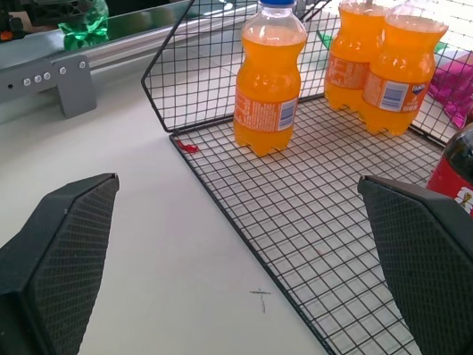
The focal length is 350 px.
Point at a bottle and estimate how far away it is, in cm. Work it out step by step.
Position in the image: (273, 35)
Edges: (243, 64), (298, 71)
Span in pixels = √((298 - 243)² + (71 - 64)²) = 55 px
Real span ≈ 4.9 cm
Distance from the camera = focal length · real span / span in pixels = 350 · 4.9 / 55 = 31.2 cm
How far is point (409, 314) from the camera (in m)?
0.08
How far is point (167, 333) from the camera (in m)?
0.22
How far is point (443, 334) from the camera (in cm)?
6.7
